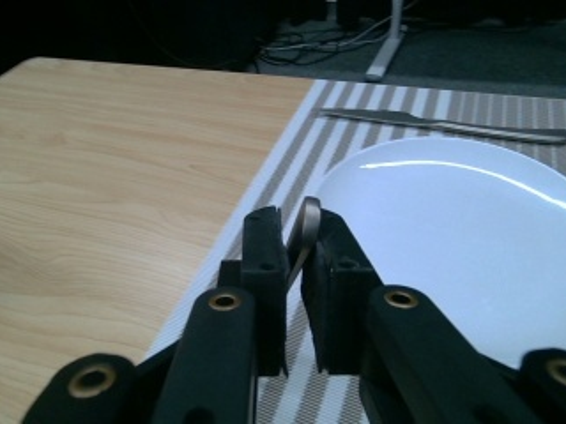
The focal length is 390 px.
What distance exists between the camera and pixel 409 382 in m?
0.055

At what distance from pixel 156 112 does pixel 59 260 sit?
0.714 feet

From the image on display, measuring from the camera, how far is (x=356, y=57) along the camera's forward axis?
1.753 meters

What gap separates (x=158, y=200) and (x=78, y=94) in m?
0.270

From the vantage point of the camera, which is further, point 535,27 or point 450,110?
point 535,27

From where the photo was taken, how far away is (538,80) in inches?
59.04

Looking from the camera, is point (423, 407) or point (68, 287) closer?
point (423, 407)

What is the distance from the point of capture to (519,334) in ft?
0.771

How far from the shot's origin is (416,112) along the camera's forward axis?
1.309ft

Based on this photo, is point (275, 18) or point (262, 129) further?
point (275, 18)

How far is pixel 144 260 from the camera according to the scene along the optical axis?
0.301 m

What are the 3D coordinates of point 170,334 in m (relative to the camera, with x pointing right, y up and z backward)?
(-0.076, -0.083, -0.256)

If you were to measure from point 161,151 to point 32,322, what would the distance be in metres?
0.202

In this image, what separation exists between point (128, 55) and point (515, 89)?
1.502 metres

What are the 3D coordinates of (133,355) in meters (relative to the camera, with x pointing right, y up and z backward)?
(-0.099, -0.095, -0.248)

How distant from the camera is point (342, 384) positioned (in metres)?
0.227

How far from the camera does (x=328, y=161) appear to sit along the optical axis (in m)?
0.361

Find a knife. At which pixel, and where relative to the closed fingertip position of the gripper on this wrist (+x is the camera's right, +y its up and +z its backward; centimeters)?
(451, 126), offset (15.5, 8.7, -25.6)
